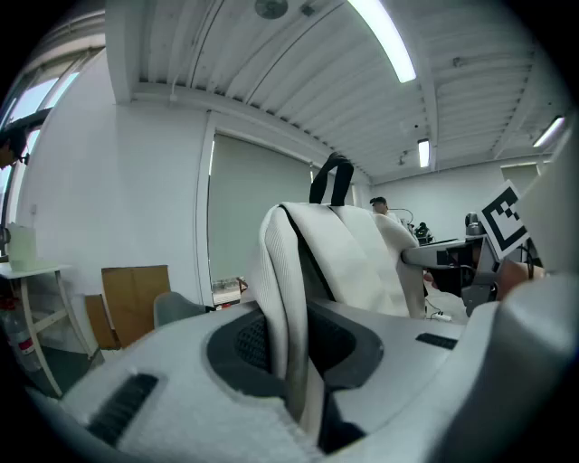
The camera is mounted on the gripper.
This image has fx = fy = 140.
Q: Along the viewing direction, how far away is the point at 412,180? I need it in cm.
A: About 287.7 cm from the camera.
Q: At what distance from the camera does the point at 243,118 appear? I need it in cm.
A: The camera is 137.9 cm from the point at 243,118.
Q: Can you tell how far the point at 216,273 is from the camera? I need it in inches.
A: 53.4 in, roughly.
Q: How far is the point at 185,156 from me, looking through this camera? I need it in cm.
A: 104.6 cm, roughly.
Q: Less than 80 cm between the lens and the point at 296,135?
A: Nope.
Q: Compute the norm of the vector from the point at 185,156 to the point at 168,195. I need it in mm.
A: My estimate is 426 mm.
